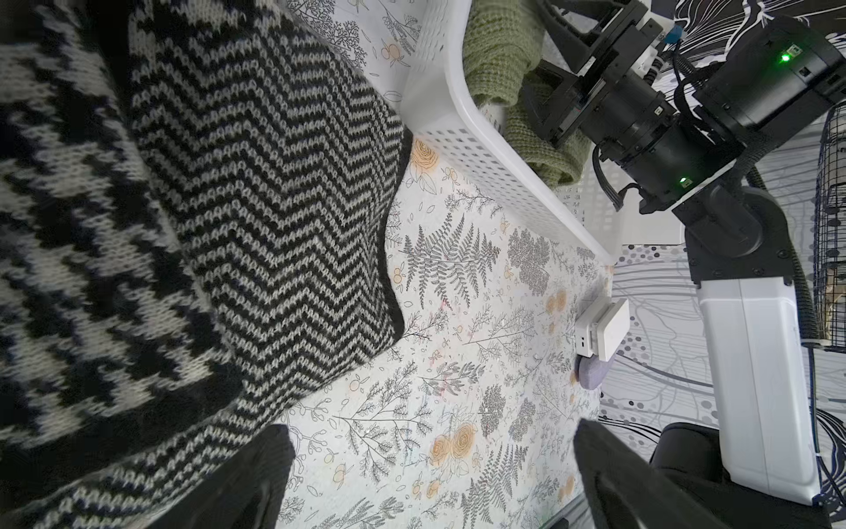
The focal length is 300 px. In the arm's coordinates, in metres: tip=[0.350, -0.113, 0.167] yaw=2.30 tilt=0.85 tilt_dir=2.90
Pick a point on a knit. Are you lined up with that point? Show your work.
Knit: at (503, 34)
Where the gripper would land if lowered vertically: (300, 353)
Error right in the picture: about 0.154 m
Error up in the picture: about 0.225 m
Picture right, in the arm's axes = (cos(yaw), sin(yaw)) = (cos(2.30), sin(2.30)) = (-0.666, 0.746)
Picture up, in the arm's axes = (-sin(yaw), cos(yaw)) = (-0.746, -0.666)
Move = error right * picture right + error up * picture up = 0.154 * (-0.666, 0.746) + 0.225 * (-0.746, -0.666) = (-0.270, -0.035) m
New position = tip + move = (0.350, -0.113) + (-0.270, -0.035) = (0.080, -0.148) m
Length of the move = sqrt((-0.270)^2 + (-0.035)^2) = 0.272 m
Lined up (within 0.02 m)? 0.272 >= 0.02, so no
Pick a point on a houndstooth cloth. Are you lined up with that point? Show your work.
Houndstooth cloth: at (195, 199)
Where the gripper would land if lowered vertically: (300, 353)
Error right in the picture: about -0.048 m
Error up in the picture: about 0.079 m
Picture right, in the arm's axes = (cos(yaw), sin(yaw)) = (cos(2.30), sin(2.30)) = (-0.666, 0.746)
Picture up, in the arm's axes = (-sin(yaw), cos(yaw)) = (-0.746, -0.666)
Move = error right * picture right + error up * picture up = -0.048 * (-0.666, 0.746) + 0.079 * (-0.746, -0.666) = (-0.027, -0.088) m
New position = tip + move = (0.350, -0.113) + (-0.027, -0.088) = (0.323, -0.201) m
Length of the move = sqrt((-0.027)^2 + (-0.088)^2) = 0.092 m
Lined up (within 0.02 m)? 0.092 >= 0.02, so no
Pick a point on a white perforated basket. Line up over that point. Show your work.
White perforated basket: at (442, 116)
Where the gripper would land if lowered vertically: (300, 353)
Error right in the picture: about 0.088 m
Error up in the picture: about 0.145 m
Picture right, in the arm's axes = (cos(yaw), sin(yaw)) = (cos(2.30), sin(2.30)) = (-0.666, 0.746)
Picture up, in the arm's axes = (-sin(yaw), cos(yaw)) = (-0.746, -0.666)
Move = error right * picture right + error up * picture up = 0.088 * (-0.666, 0.746) + 0.145 * (-0.746, -0.666) = (-0.167, -0.031) m
New position = tip + move = (0.350, -0.113) + (-0.167, -0.031) = (0.183, -0.144) m
Length of the move = sqrt((-0.167)^2 + (-0.031)^2) = 0.170 m
Already lined up (within 0.02 m)? 0.170 >= 0.02, so no
